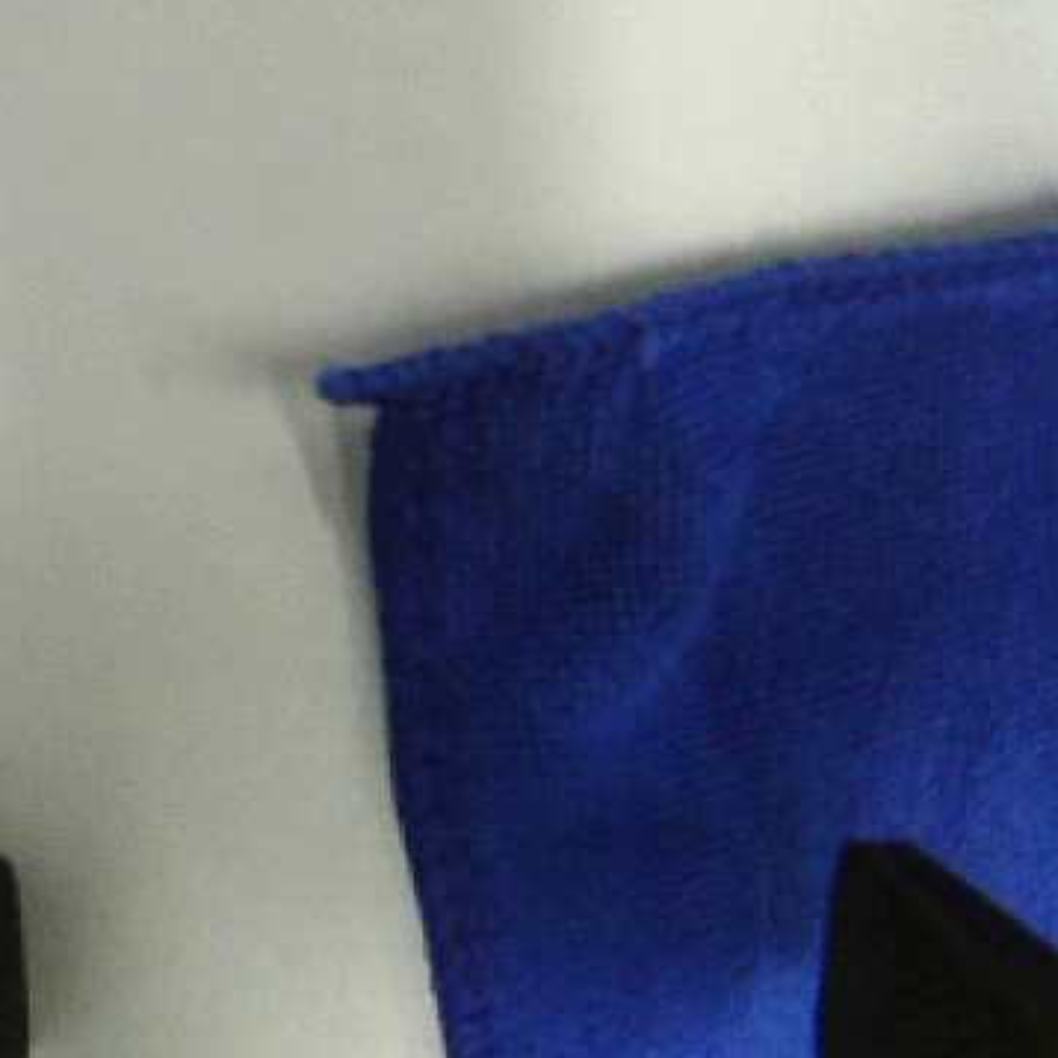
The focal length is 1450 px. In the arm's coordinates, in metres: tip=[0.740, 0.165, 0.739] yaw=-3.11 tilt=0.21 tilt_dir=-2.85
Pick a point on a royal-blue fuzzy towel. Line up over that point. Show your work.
Royal-blue fuzzy towel: at (958, 548)
Going straight down, the gripper lands at: (390, 889)
Offset right in the image ≈ 0.051 m
Offset up in the image ≈ 0.030 m
Image right, in the arm's axes = (cos(yaw), sin(yaw)) = (cos(-3.11), sin(-3.11)) = (-1.000, -0.032)
Image up, in the arm's axes = (-sin(yaw), cos(yaw)) = (0.032, -1.000)
Move = offset right × image right + offset up × image up = 0.051 × (-1.000, -0.032) + 0.030 × (0.032, -1.000) = (-0.050, -0.032) m
Target = tip + move = (0.740, 0.165) + (-0.050, -0.032) = (0.690, 0.133) m
Distance to move = √((-0.050)² + (-0.032)²) = 0.059 m
Already lined up (within 0.02 m)? 0.059 ≥ 0.02, so no
